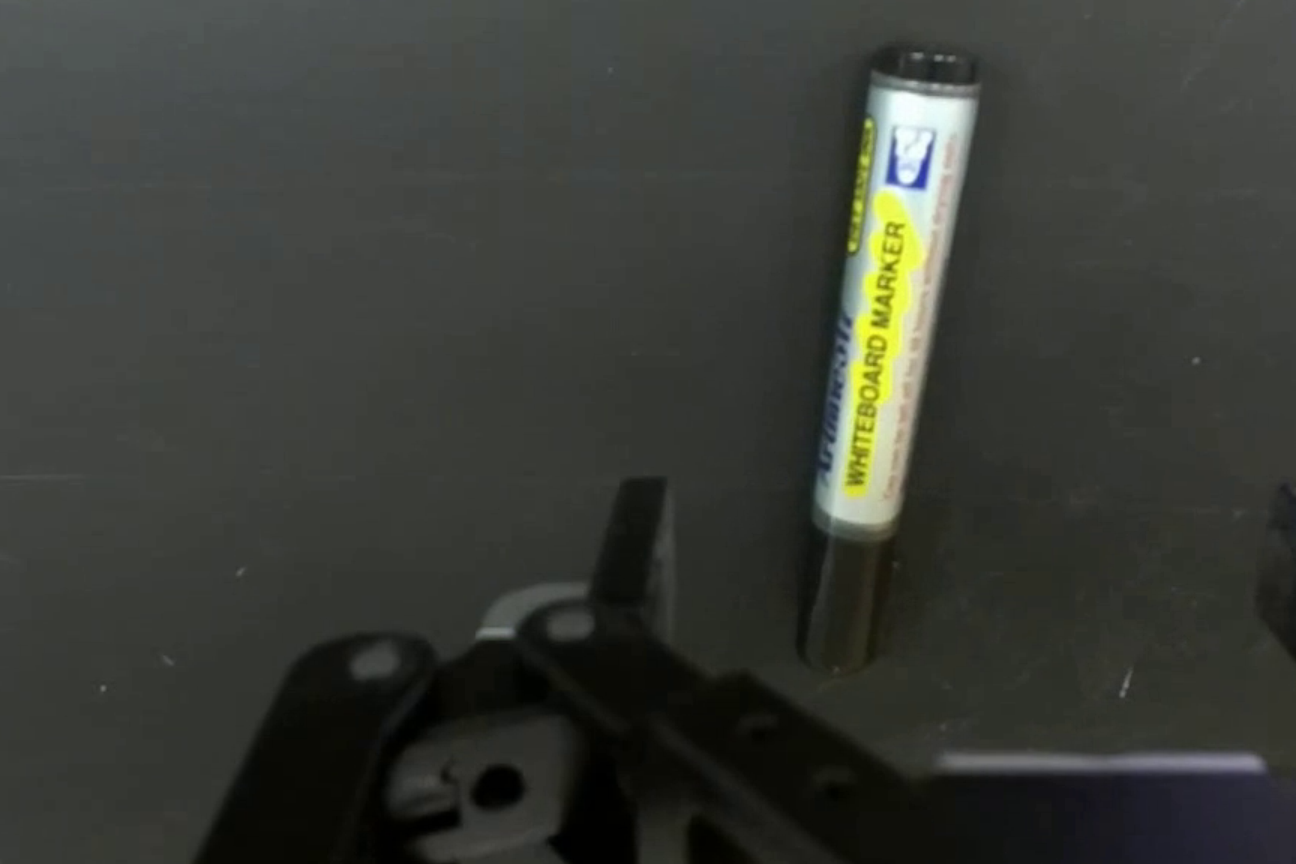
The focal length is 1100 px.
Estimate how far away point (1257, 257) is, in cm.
21.4
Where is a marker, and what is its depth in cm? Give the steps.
Location: (920, 111)
Opposite edges: (833, 351), (926, 367)
Size in pixels = √((926 - 833)² + (367 - 351)²) = 94 px
Physical size ≈ 1.7 cm
Depth = focal length · physical size / size in pixels = 1100 · 1.7 / 94 = 19.9 cm
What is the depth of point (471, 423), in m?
0.224
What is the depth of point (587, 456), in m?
0.228
